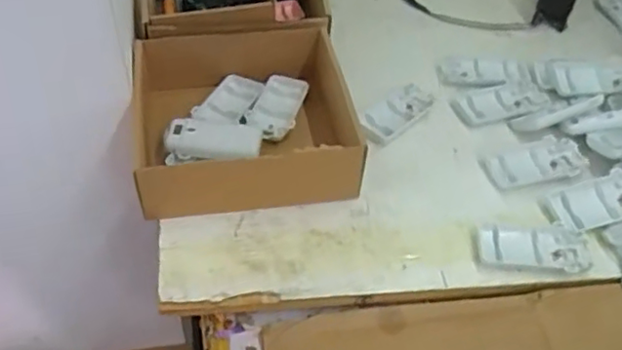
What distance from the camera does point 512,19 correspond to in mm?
792

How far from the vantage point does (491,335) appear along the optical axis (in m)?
0.515

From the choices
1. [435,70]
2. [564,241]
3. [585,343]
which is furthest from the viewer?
[435,70]

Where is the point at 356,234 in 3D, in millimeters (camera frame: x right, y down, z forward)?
(41, 53, 562)

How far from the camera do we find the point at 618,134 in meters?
0.644

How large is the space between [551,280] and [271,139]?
0.933ft

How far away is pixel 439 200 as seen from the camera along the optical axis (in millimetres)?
592

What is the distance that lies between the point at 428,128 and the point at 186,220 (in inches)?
10.50

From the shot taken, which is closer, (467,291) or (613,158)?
(467,291)

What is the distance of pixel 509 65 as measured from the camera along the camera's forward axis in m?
0.726

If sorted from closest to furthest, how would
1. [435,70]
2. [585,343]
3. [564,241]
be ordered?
[585,343]
[564,241]
[435,70]

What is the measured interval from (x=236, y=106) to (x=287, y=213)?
0.141 metres

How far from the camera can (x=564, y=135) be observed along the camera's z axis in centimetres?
64.4

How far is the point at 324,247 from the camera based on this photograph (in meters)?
0.551

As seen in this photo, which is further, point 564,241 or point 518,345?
point 564,241

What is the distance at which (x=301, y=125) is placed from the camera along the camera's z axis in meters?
0.632

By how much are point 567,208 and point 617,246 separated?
5.1 centimetres

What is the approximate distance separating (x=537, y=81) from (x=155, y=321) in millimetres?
591

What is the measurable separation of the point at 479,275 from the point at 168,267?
0.868 ft

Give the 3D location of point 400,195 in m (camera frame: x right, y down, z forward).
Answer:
(0.084, 0.020, 0.595)

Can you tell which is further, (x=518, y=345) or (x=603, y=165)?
(x=603, y=165)

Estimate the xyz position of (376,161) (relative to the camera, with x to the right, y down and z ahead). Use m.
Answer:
(0.064, -0.013, 0.621)

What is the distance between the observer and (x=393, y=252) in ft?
1.806
